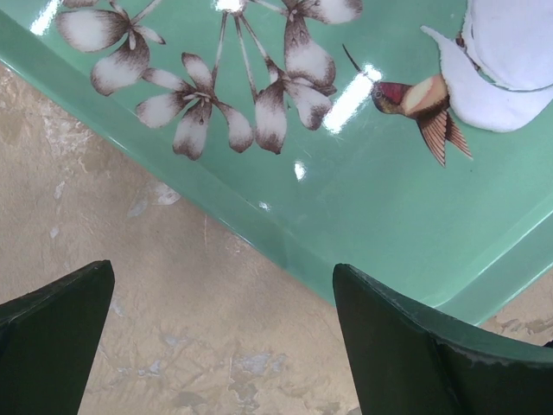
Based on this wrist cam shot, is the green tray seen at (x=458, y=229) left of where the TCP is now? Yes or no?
No
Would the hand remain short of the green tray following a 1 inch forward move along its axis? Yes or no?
Yes
